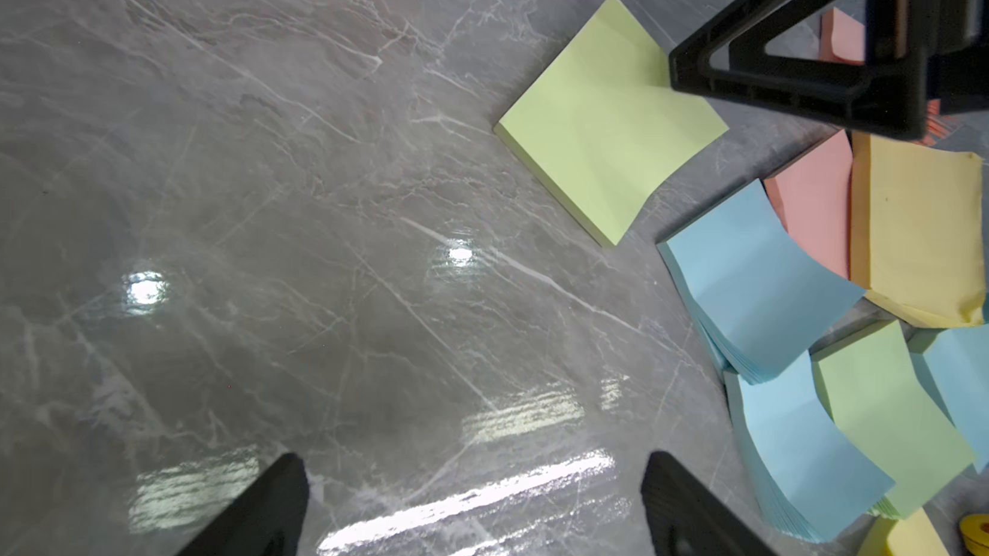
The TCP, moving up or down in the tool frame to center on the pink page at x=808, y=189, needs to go 0.011 m up.
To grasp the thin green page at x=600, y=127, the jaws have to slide right.
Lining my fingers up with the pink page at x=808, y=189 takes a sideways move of 0.192 m to the right.
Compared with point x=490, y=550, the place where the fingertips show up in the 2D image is higher.
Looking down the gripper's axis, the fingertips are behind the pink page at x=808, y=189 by 0.159 m.
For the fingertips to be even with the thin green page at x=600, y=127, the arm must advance 0.134 m.
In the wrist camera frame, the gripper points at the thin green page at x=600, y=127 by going up.
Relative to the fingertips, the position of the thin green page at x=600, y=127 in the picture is higher.
